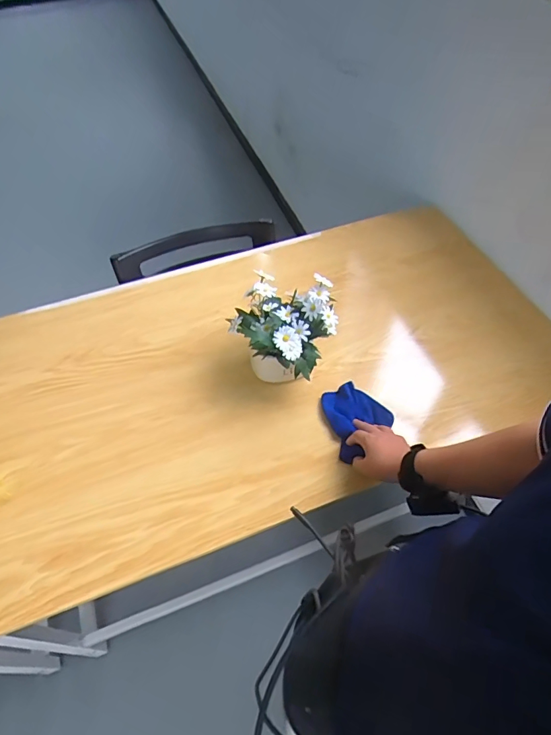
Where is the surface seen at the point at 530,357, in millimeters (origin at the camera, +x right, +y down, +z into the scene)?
(485, -20, 827)

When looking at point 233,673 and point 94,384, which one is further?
point 233,673

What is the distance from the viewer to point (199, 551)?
63.2 cm

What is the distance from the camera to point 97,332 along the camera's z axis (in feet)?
2.918

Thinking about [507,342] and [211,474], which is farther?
[507,342]

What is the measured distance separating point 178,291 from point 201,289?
0.054 metres

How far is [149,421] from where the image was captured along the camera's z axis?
0.762 metres

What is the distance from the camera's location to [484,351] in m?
0.819

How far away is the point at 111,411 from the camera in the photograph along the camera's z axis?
771 mm

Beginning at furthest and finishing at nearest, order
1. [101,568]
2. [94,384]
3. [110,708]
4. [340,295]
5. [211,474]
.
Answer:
[110,708]
[340,295]
[94,384]
[211,474]
[101,568]

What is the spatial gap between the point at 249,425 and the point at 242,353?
0.512ft

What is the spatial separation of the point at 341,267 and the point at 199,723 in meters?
1.315

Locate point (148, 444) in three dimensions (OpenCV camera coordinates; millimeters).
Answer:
(-215, 130, 735)

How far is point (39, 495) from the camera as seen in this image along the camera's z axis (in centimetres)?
68.3

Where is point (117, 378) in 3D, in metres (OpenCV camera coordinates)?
(-0.296, 0.020, 0.813)

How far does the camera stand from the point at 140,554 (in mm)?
631

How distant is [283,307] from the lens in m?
0.743

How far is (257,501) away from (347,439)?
0.565 ft

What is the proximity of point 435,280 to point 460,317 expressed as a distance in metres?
0.113

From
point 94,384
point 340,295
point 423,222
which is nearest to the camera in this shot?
point 94,384

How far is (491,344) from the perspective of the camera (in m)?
0.829

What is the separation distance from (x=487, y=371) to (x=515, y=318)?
0.170m

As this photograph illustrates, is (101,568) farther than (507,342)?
No
